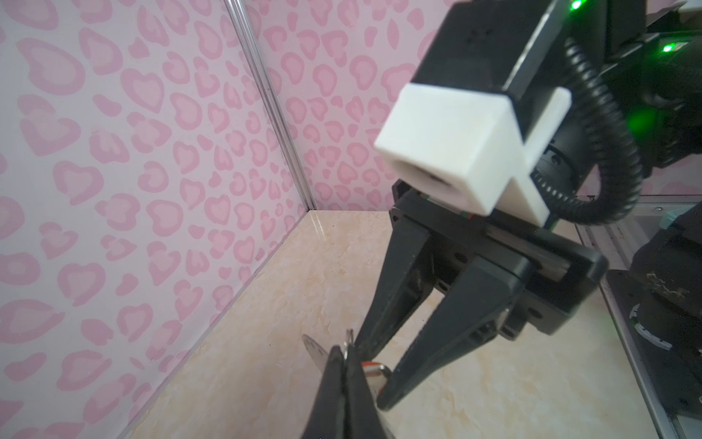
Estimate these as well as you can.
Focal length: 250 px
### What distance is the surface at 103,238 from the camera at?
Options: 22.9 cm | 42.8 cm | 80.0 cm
42.8 cm

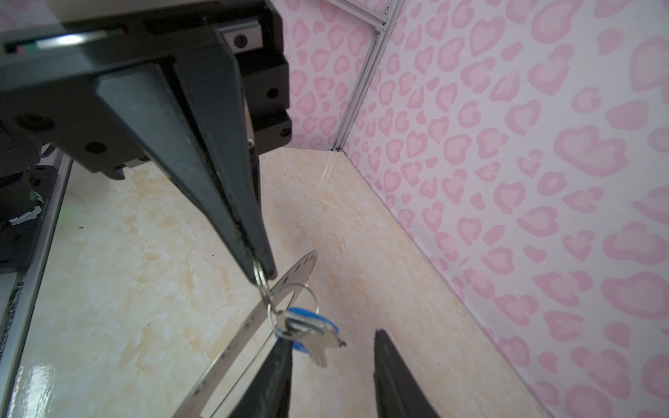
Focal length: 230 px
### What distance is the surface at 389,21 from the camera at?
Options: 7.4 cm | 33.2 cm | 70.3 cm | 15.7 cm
70.3 cm

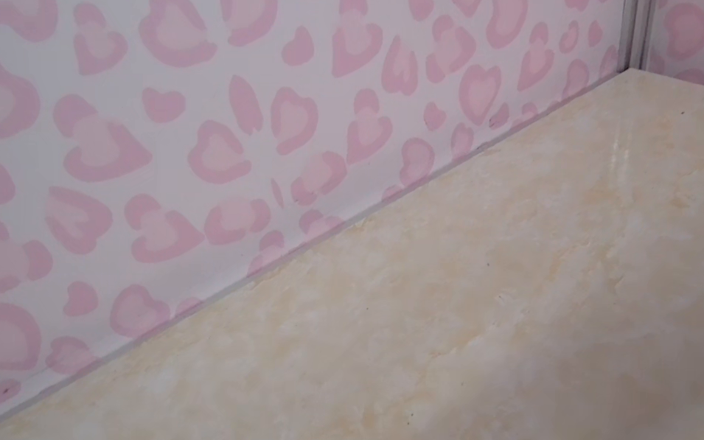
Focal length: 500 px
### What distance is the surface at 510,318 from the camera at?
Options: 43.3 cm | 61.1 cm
43.3 cm

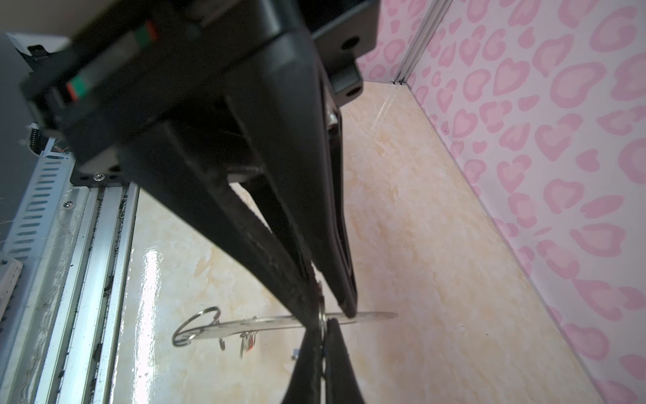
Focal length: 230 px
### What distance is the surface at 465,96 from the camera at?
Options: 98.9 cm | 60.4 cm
60.4 cm

